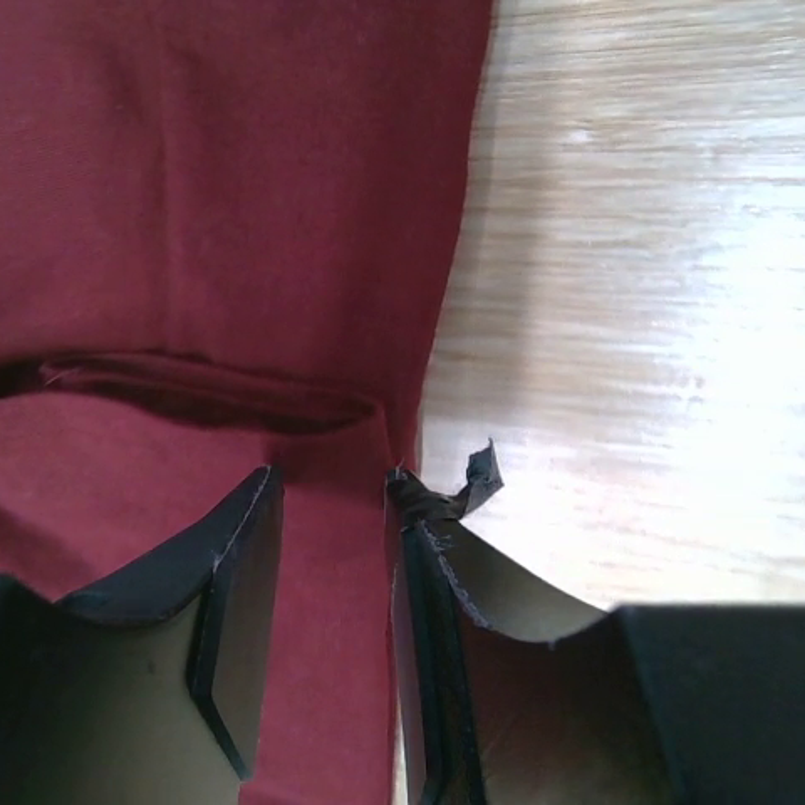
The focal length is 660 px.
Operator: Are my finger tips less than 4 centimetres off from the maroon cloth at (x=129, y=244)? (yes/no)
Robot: No.
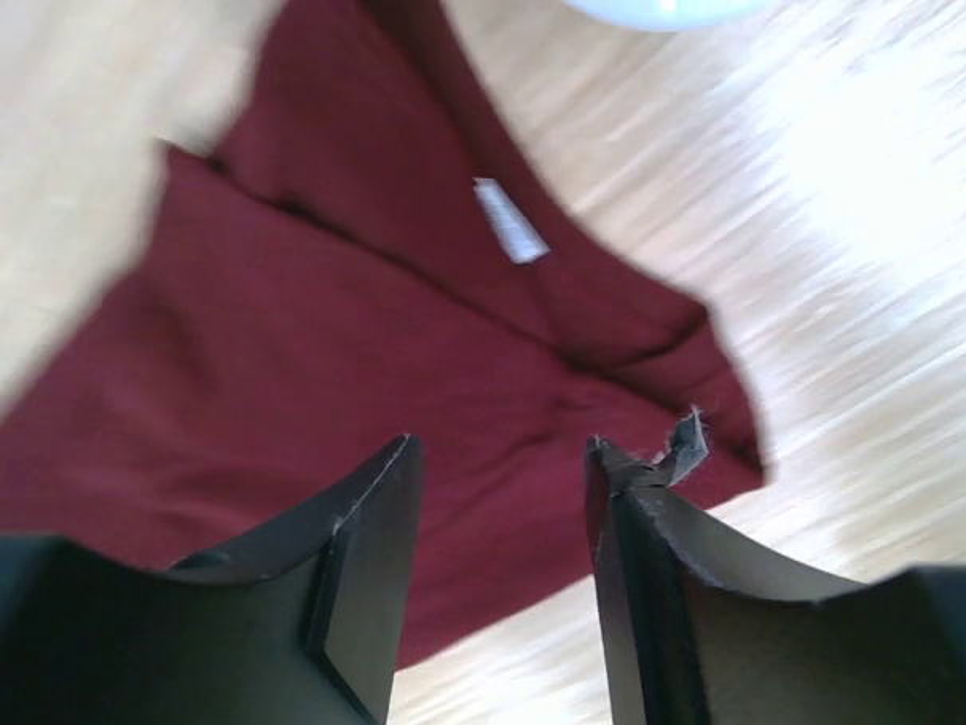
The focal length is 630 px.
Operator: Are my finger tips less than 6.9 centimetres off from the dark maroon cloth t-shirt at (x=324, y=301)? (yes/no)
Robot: No.
